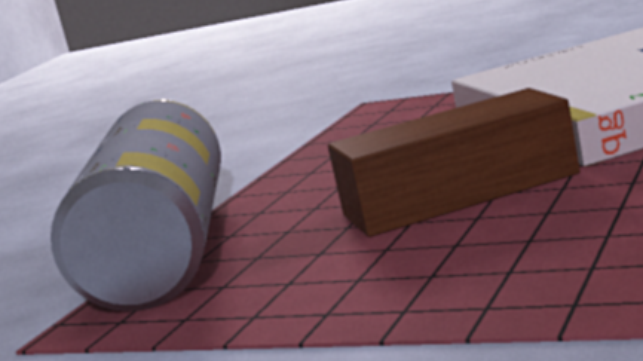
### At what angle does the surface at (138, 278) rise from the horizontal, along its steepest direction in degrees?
90 deg

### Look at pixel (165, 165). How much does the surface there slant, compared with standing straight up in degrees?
49 deg

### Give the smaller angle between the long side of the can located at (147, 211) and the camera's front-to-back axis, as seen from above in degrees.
1 deg

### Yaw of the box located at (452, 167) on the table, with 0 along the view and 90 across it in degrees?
79 deg

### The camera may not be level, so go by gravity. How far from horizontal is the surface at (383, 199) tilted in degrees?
90 deg

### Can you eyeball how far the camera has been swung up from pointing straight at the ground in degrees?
75 deg

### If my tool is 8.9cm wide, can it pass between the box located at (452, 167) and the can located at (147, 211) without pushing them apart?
no

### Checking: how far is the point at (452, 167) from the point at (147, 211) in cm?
11.7cm

